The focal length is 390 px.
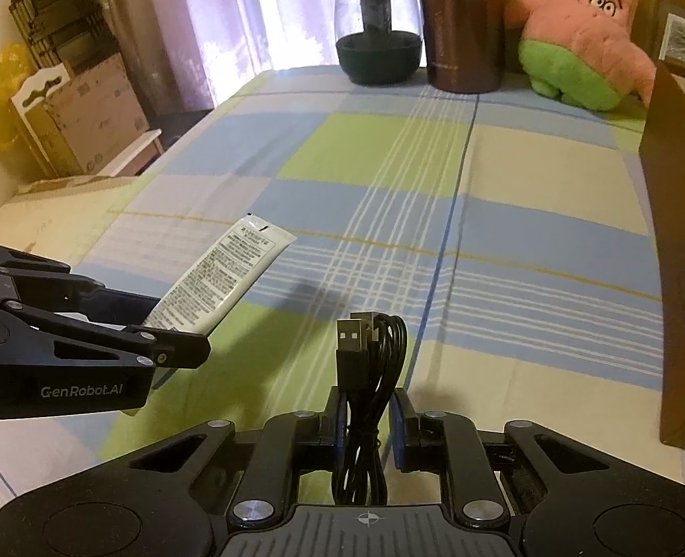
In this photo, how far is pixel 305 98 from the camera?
0.52 metres

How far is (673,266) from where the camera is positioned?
202mm

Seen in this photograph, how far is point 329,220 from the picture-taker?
327 millimetres

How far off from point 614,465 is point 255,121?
20.93 inches

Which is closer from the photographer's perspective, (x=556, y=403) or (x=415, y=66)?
(x=556, y=403)

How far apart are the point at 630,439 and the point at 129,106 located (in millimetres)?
1861

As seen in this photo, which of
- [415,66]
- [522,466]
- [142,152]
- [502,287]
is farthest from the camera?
[142,152]

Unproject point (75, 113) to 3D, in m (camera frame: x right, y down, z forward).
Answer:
(-1.057, -0.663, 1.184)

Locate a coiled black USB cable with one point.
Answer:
(369, 360)

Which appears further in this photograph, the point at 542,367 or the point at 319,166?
the point at 319,166

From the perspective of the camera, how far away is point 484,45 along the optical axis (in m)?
0.42

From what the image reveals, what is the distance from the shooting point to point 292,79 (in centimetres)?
59.2

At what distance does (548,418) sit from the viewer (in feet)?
0.60

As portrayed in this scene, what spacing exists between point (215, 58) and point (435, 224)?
5.680ft

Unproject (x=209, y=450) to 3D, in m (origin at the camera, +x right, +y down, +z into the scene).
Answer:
(-0.029, 0.036, 0.075)

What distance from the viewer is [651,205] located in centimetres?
27.7

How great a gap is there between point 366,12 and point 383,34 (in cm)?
4.1

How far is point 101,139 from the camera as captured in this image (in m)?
1.33
